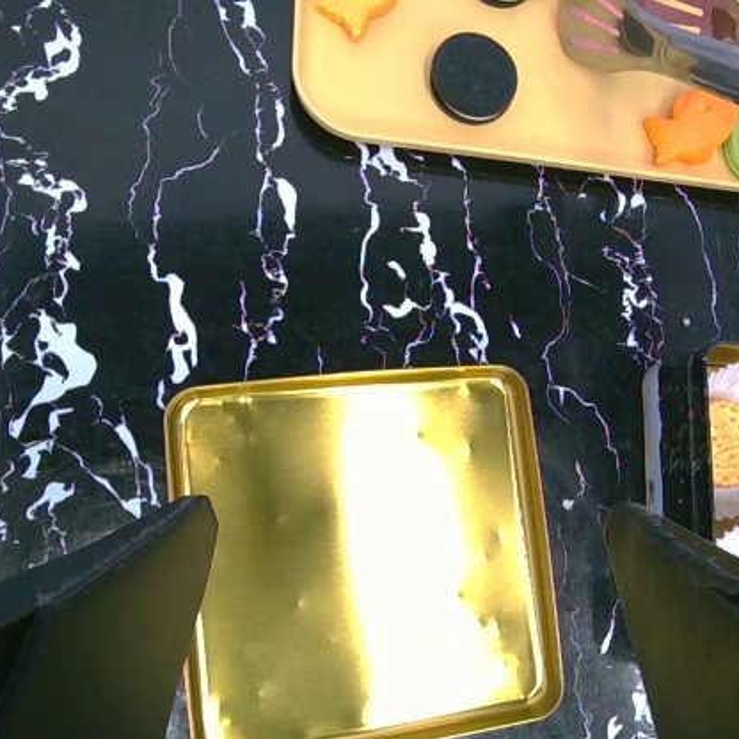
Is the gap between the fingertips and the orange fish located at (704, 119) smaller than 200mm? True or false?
false
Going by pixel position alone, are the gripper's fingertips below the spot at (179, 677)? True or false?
False.
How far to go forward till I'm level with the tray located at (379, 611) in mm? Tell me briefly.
68mm along the approach axis.
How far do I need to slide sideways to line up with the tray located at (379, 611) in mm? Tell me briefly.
About 18mm left, I think.
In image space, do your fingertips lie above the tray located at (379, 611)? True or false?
True.
